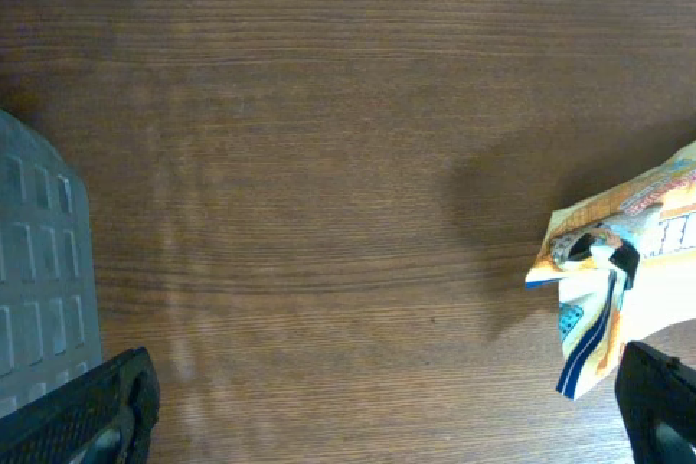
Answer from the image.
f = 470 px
Prompt: The grey bin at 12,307, relative to the gripper: left side or right side?
Response: left

Prompt: how far is the grey bin in front of gripper along the direction its pointing
Response: 0.100 m

Prompt: how far are the fingertips from the snack bag at 672,250?
Response: 0.271 m

